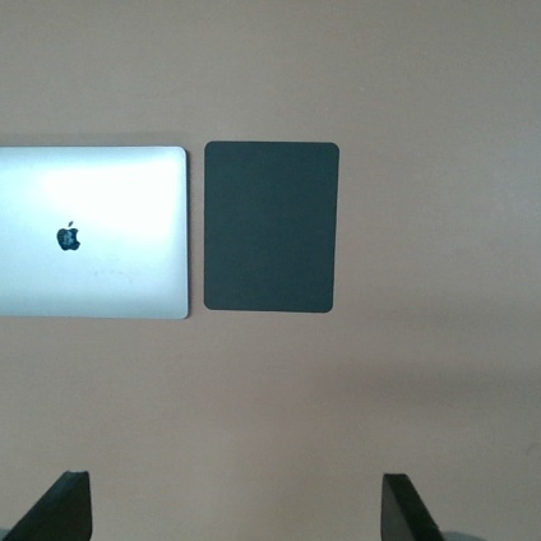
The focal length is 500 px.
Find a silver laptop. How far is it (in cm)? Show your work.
Position in the image: (65, 230)
Edge pixels: (67, 147), (67, 315)
Size in pixels = 315 − 147 = 168 px
Actual size ≈ 21.0 cm
Depth = focal length × actual size ÷ size in pixels = 500 × 21.0 ÷ 168 = 62.5 cm
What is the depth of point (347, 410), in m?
0.648
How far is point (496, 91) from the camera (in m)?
0.580
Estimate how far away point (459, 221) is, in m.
0.605
